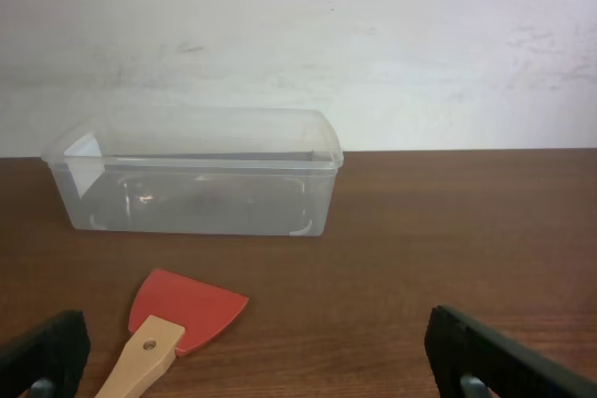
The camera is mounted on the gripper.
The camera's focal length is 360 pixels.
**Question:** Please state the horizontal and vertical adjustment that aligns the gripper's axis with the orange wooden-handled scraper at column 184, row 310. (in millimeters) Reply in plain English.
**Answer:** To center the orange wooden-handled scraper at column 184, row 310 on the tool axis, the gripper moves 63mm to the left and 143mm down.

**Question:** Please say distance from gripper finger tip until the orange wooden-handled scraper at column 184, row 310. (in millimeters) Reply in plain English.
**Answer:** The gap from the gripper tips to the orange wooden-handled scraper at column 184, row 310 is around 223mm.

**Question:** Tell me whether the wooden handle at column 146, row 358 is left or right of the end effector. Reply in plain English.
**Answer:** Measured against the claw, the wooden handle at column 146, row 358 lies left.

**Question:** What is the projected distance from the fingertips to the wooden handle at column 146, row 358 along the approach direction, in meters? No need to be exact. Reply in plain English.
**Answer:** In the pointing direction, the distance still to close between the jaws and the wooden handle at column 146, row 358 is 0.11m.

